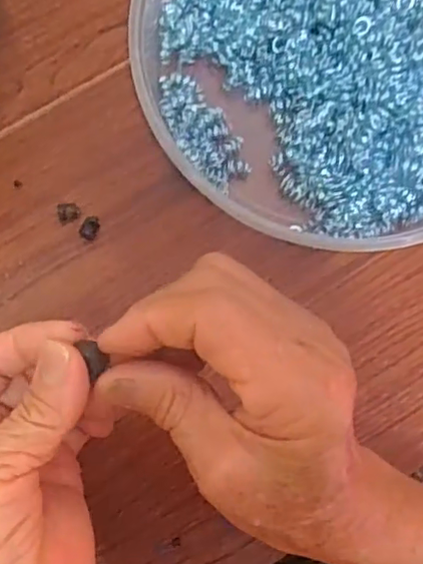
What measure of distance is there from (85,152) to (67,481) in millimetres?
199

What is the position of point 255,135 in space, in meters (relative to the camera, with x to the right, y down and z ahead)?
(0.022, -0.079, 0.369)

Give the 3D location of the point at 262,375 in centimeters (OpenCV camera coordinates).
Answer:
(1.4, 2.8, 17.2)

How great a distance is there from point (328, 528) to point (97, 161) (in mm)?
244

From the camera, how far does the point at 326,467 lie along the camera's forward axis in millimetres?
177

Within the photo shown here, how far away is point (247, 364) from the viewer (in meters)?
0.173

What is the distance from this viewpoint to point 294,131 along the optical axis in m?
0.361

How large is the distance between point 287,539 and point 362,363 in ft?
0.540

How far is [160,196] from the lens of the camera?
1.147ft

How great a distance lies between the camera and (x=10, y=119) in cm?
35.3

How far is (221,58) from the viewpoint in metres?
0.373

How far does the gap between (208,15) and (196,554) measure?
0.299 meters

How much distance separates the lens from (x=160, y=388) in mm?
199

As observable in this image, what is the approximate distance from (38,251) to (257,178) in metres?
0.132

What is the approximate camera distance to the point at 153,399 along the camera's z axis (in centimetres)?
19.9

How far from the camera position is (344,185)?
0.351 meters

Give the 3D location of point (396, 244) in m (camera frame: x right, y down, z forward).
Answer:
(0.092, -0.015, 0.324)

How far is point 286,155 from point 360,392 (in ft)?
0.456
